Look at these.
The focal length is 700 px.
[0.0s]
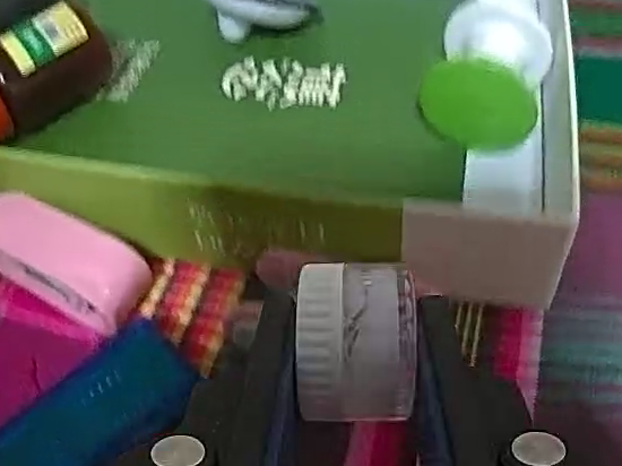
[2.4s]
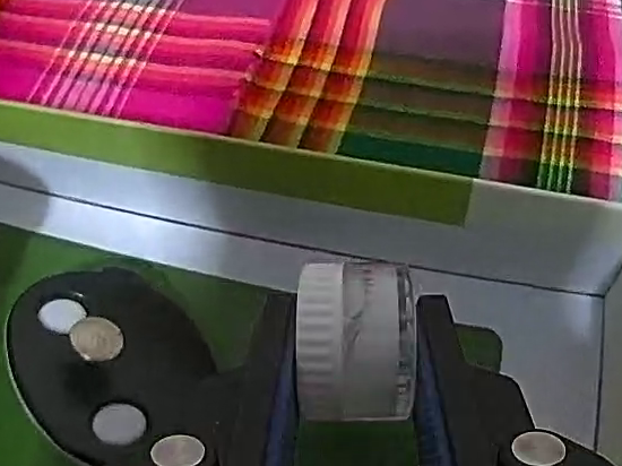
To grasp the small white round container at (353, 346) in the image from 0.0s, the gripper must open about 0.019 m.
